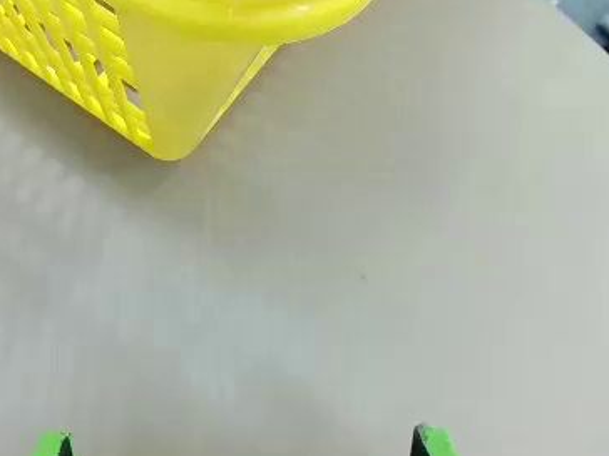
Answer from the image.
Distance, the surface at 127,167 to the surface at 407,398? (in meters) 0.161 meters
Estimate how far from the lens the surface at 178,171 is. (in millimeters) 261 millimeters
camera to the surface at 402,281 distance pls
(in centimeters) 27.5 centimeters
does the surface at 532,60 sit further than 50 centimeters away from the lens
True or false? false
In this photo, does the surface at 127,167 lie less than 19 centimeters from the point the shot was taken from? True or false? false
